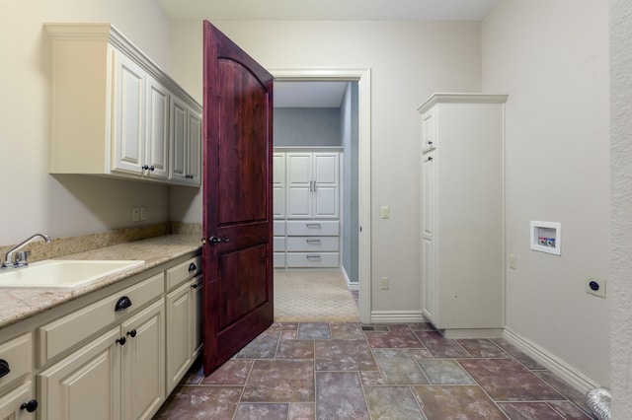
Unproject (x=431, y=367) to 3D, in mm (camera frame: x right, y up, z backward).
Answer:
(796, -1090, -2021)

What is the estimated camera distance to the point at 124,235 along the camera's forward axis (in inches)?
82.0

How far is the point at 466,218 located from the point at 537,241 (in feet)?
1.63

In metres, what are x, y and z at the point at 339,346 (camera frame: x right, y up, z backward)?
(0.18, -1.08, -2.31)

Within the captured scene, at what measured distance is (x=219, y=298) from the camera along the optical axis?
2033mm

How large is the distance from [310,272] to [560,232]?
11.5ft

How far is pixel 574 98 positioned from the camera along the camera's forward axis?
181 centimetres

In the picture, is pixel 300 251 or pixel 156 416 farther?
pixel 300 251

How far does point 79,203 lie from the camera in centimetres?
173

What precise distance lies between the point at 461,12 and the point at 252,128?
7.21ft

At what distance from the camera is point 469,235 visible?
7.95 feet

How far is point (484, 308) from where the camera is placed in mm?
2434

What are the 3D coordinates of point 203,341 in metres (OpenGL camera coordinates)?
(-0.74, -0.87, -1.93)

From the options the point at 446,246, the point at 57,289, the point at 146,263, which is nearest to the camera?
the point at 57,289

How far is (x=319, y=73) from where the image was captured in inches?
108

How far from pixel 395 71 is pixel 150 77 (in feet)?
6.89

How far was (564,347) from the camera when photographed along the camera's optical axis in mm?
1894

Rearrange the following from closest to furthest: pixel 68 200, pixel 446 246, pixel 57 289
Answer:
pixel 57 289
pixel 68 200
pixel 446 246

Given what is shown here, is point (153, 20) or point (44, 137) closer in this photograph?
point (44, 137)

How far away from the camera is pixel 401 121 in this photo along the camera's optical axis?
110 inches

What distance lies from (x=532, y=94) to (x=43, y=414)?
10.1ft

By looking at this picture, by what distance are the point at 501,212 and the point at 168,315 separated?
8.35ft

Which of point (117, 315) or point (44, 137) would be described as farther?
point (44, 137)
